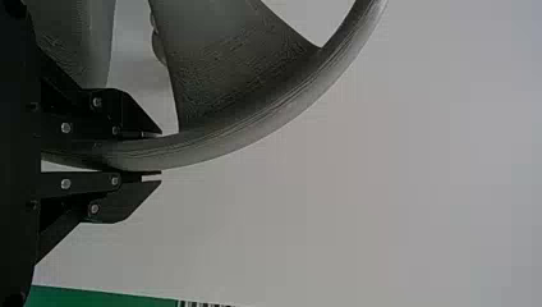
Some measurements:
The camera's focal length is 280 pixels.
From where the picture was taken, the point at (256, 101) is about 4.6 in away.
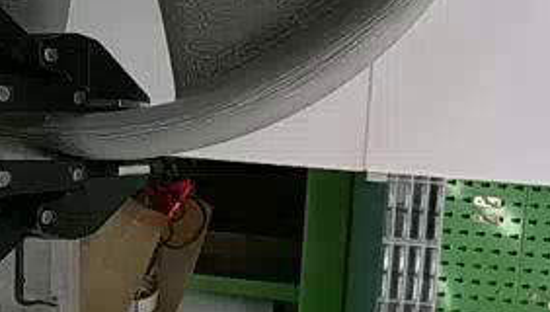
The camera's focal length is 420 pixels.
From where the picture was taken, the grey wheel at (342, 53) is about 4.4 in away.
